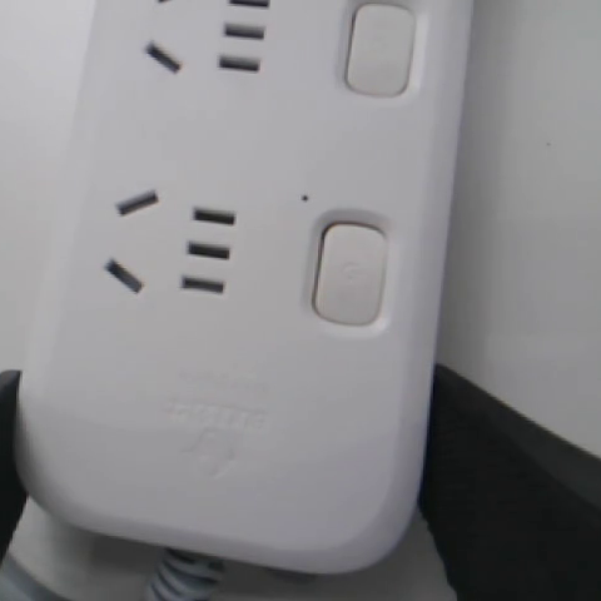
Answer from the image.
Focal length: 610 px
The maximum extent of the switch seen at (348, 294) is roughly 1.7 cm.
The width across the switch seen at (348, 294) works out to 1.1 cm.
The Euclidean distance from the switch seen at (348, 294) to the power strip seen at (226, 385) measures 2.5 cm.
